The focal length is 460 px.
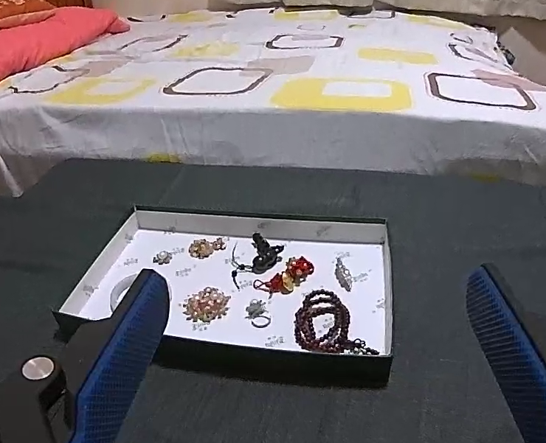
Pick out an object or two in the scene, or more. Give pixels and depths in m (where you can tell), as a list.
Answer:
- dark red bead strand (324, 323)
- red charm (294, 275): 0.490 m
- dark table (460, 437): 0.311 m
- tray (381, 292)

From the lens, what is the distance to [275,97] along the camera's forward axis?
83.1 cm

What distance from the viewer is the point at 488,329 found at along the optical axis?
3.93 inches

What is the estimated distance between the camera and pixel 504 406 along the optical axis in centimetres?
32.6

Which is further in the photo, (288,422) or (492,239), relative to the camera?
(492,239)

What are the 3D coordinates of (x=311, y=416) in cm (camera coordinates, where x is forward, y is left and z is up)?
(35.0, -2.8, -16.2)

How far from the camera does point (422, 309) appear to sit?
1.442ft

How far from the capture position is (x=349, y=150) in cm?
74.8

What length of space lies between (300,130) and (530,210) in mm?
398

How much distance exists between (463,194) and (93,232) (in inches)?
21.40

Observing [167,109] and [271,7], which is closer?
[167,109]

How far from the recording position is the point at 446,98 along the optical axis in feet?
2.560

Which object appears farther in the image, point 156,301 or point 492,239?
point 492,239

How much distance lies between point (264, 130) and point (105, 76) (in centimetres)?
59.7

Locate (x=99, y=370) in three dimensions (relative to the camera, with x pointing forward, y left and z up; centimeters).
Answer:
(8.4, 3.5, -3.1)

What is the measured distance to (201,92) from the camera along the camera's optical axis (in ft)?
2.976

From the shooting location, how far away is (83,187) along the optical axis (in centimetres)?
74.7

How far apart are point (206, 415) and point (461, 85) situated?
2.648ft
